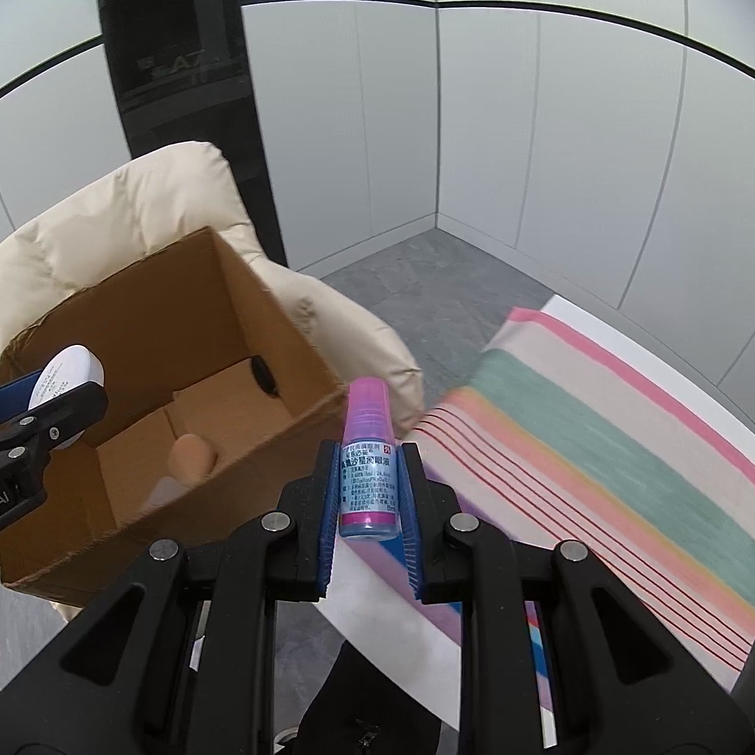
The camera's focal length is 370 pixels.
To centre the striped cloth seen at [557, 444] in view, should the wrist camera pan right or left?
right
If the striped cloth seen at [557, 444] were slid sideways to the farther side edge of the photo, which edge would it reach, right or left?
left
